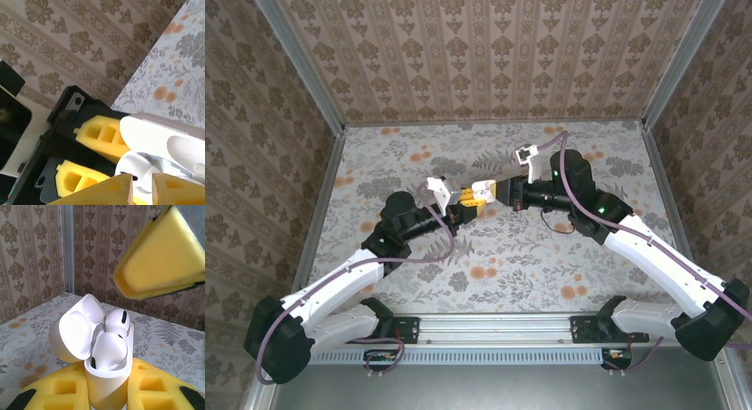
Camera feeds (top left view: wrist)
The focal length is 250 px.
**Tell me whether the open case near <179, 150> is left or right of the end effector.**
Right.

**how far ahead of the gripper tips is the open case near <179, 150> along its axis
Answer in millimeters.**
Looks like 18 millimeters.

